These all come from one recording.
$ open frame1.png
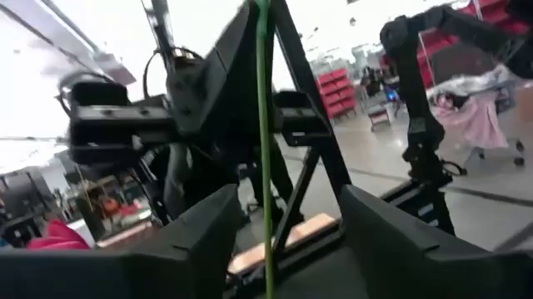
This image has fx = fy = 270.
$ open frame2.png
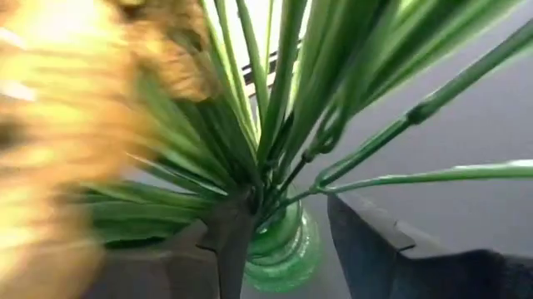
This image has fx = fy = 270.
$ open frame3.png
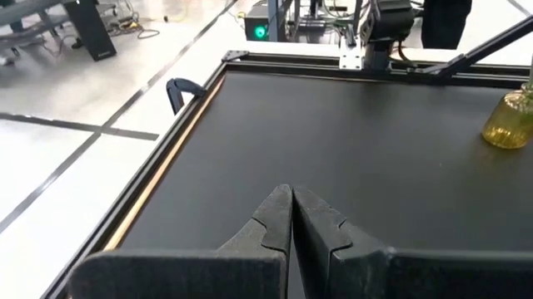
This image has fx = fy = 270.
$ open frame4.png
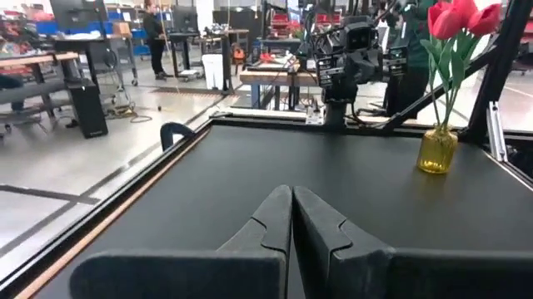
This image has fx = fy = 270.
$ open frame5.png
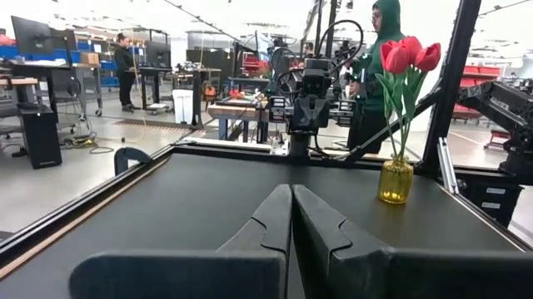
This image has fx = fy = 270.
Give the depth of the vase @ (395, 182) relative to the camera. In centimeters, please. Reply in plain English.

It's about 55 centimetres away.

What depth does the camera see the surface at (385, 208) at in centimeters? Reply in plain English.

About 54 centimetres.

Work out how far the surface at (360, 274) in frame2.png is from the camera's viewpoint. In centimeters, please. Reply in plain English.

Roughly 8 centimetres from the viewpoint.

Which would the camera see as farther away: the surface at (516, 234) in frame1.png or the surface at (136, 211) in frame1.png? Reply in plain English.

Farther: the surface at (136, 211) in frame1.png

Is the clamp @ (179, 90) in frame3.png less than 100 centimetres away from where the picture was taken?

Yes

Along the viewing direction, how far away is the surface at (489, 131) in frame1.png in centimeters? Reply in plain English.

That's 220 centimetres.

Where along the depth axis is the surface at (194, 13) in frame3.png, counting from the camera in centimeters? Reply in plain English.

It's 389 centimetres away.

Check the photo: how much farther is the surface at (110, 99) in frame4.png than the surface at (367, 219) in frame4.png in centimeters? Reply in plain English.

382 centimetres more distance.

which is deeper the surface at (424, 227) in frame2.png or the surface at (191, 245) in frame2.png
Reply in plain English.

The surface at (424, 227) in frame2.png.

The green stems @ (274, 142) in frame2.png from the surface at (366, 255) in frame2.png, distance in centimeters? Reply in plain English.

Somewhere around 6 centimetres.

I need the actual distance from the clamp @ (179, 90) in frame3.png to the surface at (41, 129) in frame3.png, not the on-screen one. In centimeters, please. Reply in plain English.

Around 222 centimetres.

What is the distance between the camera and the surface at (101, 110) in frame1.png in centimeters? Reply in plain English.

The camera is 16 centimetres from the surface at (101, 110) in frame1.png.

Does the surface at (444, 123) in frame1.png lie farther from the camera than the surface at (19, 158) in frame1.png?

No

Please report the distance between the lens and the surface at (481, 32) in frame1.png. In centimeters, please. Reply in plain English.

The camera is 47 centimetres from the surface at (481, 32) in frame1.png.

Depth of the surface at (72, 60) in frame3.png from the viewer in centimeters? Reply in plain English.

303 centimetres or so.

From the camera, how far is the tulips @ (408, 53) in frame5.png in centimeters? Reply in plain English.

Its depth is about 42 centimetres.

